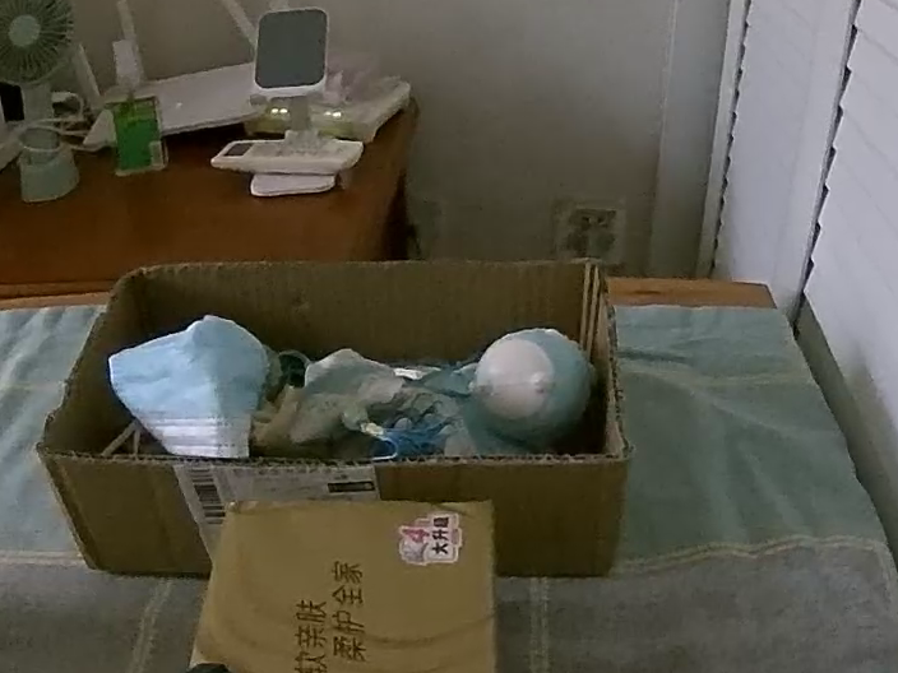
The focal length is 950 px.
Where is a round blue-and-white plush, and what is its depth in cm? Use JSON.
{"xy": [532, 383], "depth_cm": 36.6}
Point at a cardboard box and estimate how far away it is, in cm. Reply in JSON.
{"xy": [142, 514], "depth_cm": 33.9}
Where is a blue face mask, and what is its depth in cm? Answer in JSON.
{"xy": [191, 388], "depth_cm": 32.0}
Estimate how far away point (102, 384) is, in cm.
37.5
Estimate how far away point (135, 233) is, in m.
0.71
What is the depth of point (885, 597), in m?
0.37
